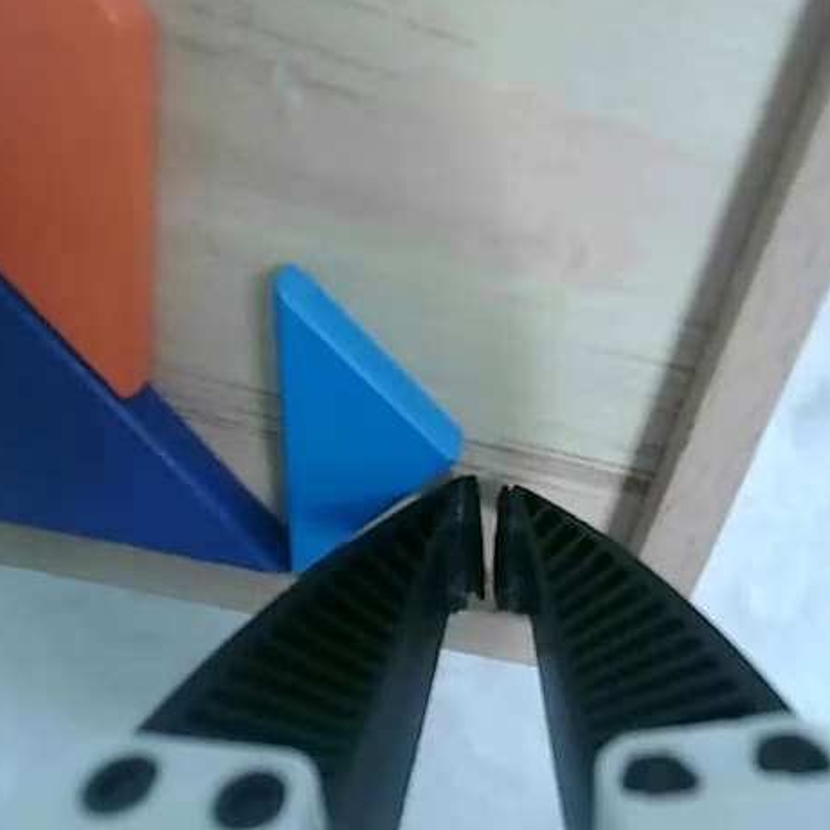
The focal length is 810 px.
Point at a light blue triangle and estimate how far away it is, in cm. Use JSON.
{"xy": [348, 438], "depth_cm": 11.5}
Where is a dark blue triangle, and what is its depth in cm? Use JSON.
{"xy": [56, 454], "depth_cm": 11.8}
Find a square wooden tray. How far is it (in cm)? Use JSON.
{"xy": [778, 274], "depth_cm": 10.4}
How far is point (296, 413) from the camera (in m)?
0.114
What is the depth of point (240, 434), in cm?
12.3
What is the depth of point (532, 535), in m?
0.113
